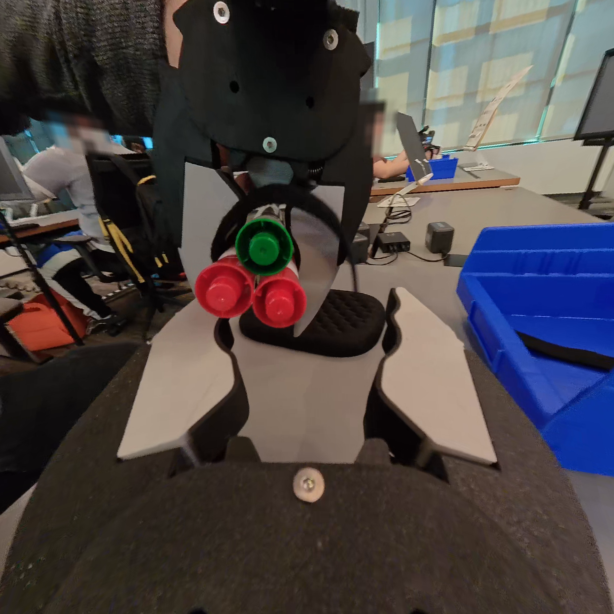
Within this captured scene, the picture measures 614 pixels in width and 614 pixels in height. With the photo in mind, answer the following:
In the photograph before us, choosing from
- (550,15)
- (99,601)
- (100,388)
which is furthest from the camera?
(550,15)

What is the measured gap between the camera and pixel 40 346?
5.446 feet

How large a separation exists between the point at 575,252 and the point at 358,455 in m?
0.343

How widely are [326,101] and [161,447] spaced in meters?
0.133

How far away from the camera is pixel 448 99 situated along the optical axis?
147.42 inches

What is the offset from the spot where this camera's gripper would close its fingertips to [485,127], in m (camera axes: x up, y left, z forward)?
(1.144, -1.145, 1.513)

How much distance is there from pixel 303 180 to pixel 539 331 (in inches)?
12.01

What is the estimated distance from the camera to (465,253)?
2.028ft

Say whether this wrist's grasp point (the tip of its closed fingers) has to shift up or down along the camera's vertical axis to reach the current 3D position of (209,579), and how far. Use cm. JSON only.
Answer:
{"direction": "down", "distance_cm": 5.2}

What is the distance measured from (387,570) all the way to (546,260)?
1.132ft

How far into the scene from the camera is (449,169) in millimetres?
1573

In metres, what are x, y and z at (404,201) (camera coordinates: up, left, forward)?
(0.519, -0.480, 1.265)

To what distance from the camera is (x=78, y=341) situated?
1285 millimetres

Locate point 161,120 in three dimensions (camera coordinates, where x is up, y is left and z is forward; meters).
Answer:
(0.079, 0.061, 0.109)

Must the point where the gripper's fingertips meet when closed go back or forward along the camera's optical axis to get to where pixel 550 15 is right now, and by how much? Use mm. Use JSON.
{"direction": "forward", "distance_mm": 2957}

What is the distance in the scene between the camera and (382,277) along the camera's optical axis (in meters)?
0.444

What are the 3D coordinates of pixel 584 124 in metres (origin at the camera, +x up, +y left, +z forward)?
(0.816, -1.243, 1.153)

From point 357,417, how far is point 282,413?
64 millimetres

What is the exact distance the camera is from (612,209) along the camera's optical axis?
122.26 inches

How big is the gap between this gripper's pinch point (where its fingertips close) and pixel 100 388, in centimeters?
36.6

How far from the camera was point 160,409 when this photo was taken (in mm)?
66

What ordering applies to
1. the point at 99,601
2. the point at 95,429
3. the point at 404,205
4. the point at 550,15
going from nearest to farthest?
the point at 99,601 → the point at 95,429 → the point at 404,205 → the point at 550,15

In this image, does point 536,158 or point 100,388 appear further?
point 536,158

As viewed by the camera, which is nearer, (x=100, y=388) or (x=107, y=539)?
(x=107, y=539)

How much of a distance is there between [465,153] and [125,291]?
4677 mm

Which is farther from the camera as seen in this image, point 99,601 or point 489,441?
point 489,441

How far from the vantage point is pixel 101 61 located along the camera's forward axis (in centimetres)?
16.4
